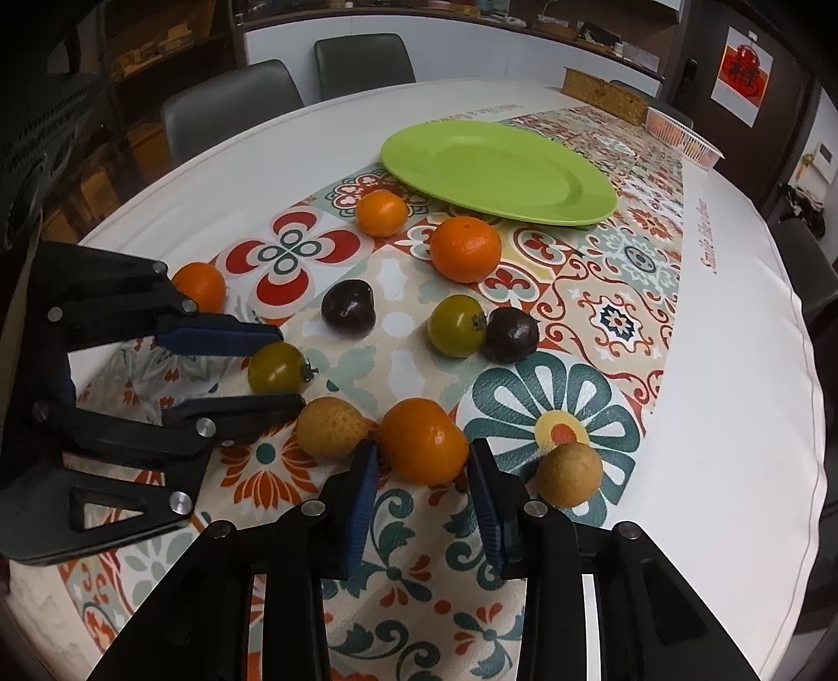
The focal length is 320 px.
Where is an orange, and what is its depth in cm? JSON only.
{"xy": [420, 440], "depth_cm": 10.8}
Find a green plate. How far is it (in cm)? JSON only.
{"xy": [504, 171], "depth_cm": 25.8}
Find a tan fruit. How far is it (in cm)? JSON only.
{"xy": [569, 476], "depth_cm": 10.9}
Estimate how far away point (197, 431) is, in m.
0.085
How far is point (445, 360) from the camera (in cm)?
15.6
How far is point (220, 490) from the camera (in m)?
0.117
